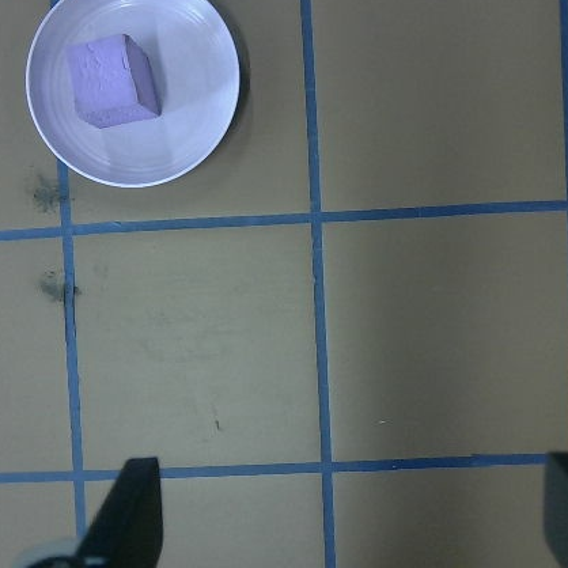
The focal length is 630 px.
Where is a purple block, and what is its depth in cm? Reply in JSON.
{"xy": [110, 82], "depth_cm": 53.9}
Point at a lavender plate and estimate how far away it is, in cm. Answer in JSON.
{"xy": [192, 98], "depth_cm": 59.7}
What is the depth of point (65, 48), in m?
0.595
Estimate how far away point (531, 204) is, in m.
0.591
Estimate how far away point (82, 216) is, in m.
0.606
